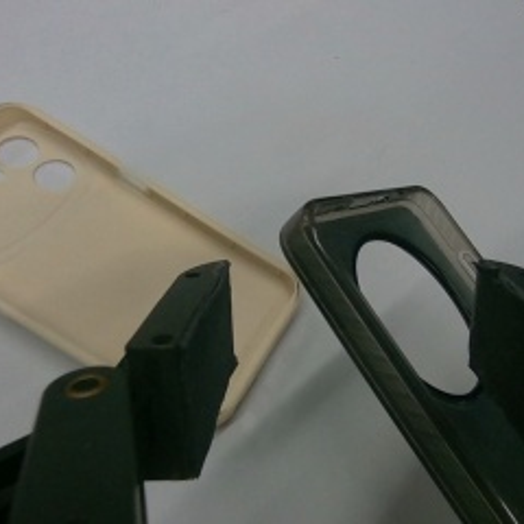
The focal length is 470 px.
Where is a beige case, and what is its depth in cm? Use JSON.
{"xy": [62, 239], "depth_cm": 20.5}
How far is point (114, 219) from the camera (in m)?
0.22
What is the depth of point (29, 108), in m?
0.23
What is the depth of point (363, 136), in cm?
28.5
